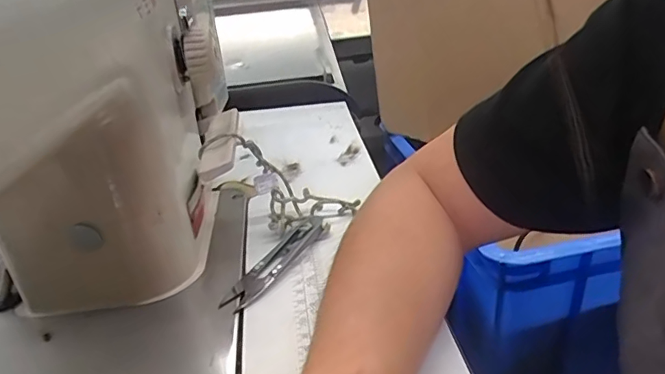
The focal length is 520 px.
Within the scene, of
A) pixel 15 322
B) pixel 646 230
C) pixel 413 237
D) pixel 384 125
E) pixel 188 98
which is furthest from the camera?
pixel 384 125

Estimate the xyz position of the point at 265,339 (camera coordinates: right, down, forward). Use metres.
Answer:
(-0.039, 0.088, 0.300)

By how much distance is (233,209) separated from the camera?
0.44m

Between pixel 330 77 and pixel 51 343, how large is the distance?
0.62 m

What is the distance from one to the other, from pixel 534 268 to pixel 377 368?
0.29m

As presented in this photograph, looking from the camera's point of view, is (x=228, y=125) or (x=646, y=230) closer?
(x=646, y=230)

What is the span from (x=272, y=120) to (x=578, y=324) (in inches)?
15.81

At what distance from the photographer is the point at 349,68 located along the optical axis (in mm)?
1083

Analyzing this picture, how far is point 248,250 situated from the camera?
383 millimetres

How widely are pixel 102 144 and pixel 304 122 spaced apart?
359 millimetres

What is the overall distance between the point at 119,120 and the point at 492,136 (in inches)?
7.93

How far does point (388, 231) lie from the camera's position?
29.4cm

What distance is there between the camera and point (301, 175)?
1.583 feet

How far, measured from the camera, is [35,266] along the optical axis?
0.31 meters

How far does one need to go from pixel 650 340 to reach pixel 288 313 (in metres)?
0.20

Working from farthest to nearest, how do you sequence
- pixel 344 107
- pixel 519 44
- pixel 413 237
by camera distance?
pixel 519 44
pixel 344 107
pixel 413 237

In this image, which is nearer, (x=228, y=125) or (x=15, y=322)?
(x=15, y=322)

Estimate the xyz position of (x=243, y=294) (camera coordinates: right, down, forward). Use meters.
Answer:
(-0.057, 0.070, 0.335)

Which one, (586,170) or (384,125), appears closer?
(586,170)

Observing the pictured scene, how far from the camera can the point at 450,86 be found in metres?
0.80

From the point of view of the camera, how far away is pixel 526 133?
277 millimetres

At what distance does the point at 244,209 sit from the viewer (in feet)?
1.42

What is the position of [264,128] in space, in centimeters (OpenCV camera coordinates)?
(-8.0, -6.8, 60.5)
